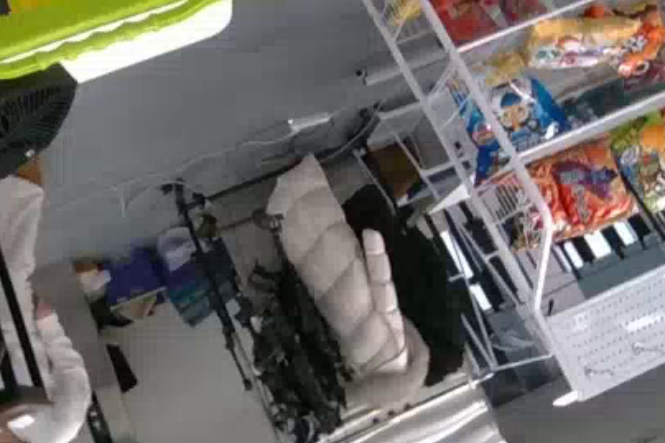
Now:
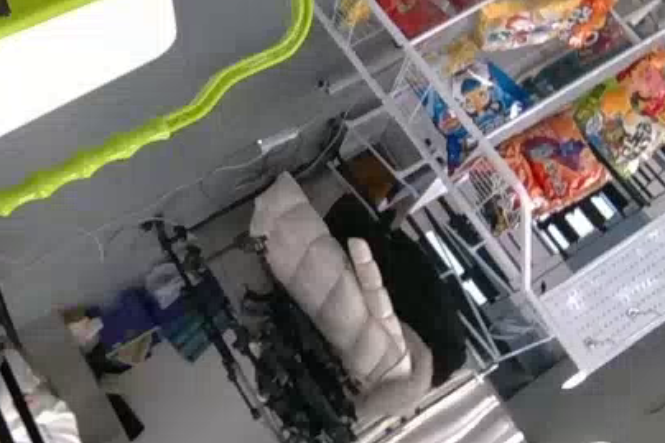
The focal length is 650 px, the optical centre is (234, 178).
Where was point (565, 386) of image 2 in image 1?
[556, 403]
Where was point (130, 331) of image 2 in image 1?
[137, 288]
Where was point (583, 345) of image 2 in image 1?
[582, 371]
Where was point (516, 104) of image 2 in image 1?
[553, 125]
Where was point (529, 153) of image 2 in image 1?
[559, 176]
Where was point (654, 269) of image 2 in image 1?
out of view
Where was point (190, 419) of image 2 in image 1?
[183, 380]
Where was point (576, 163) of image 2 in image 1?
[605, 192]
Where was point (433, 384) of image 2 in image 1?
[426, 383]
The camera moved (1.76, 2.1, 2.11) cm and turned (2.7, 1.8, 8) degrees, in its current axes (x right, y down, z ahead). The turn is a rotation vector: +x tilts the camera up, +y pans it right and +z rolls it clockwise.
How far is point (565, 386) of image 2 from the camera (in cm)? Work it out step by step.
Match in image 1: (556, 403)
Lens distortion: small
Without the rotation = (556, 403) rotated by (-2.7, -1.8, -8) degrees = (566, 388)
Disparity in y = 388 - 386 = 2 px, too small to triangulate
Depth ≈ 726.8 cm
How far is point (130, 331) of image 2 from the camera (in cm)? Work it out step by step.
Match in image 1: (137, 288)
Lens distortion: small
Without the rotation = (137, 288) rotated by (-2.7, -1.8, -8) degrees = (134, 334)
Disparity in x = 134 - 130 = 4 px, too small to triangulate
Depth ≈ 413.4 cm
